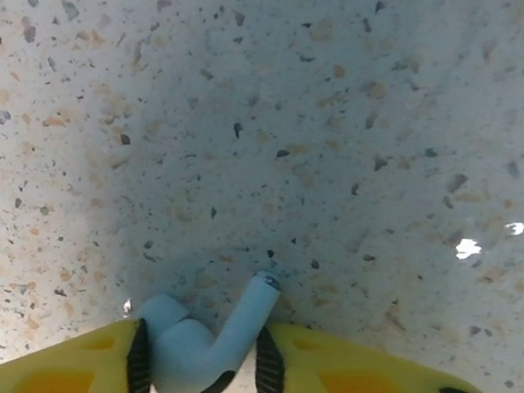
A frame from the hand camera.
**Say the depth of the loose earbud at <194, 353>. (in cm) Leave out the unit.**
8.6

